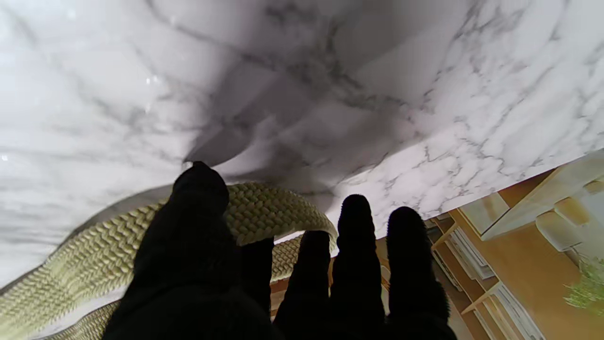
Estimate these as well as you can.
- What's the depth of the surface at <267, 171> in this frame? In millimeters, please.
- 140 mm.
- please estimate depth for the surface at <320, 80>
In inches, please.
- 4.0 in.
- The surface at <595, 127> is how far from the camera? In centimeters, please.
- 22.9 cm.
